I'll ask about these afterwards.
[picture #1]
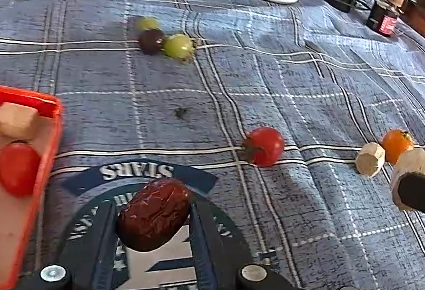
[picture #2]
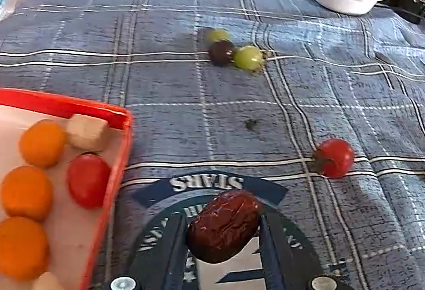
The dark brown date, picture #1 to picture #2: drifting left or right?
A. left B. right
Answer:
B.
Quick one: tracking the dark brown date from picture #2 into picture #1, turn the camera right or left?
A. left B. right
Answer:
A.
